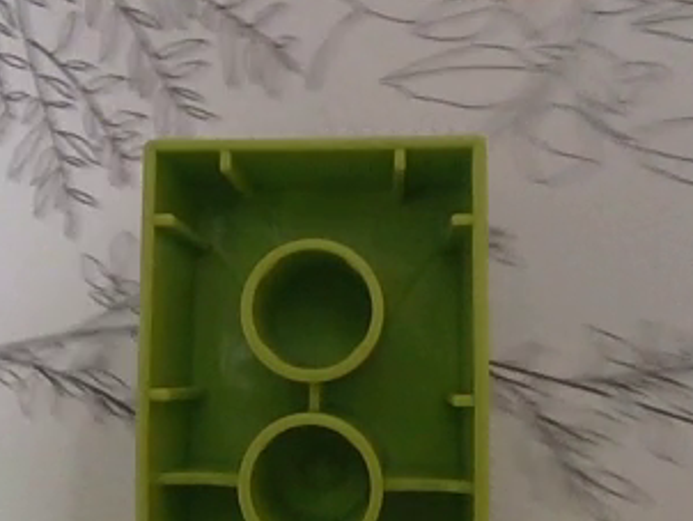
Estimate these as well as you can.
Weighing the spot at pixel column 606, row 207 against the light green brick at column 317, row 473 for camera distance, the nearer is the light green brick at column 317, row 473.
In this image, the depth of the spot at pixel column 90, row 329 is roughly 110 millimeters.
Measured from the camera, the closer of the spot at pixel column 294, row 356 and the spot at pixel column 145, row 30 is the spot at pixel column 294, row 356.
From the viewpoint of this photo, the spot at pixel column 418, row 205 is 84 millimeters away.
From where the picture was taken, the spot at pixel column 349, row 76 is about 112 millimeters away.
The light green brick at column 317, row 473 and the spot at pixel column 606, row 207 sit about 50 millimeters from each other.
